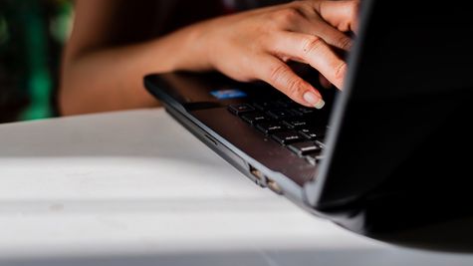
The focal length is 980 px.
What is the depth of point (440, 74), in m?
0.70
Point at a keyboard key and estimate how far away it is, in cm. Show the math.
Position in the image: (287, 137)
Endpoints: (273, 137), (303, 137)
Size in pixels = 303 - 273 = 30 px
Actual size ≈ 2.7 cm
Depth = focal length · actual size / size in pixels = 980 · 2.7 / 30 = 88.2 cm
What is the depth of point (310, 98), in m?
0.96
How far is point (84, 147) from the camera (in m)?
1.00
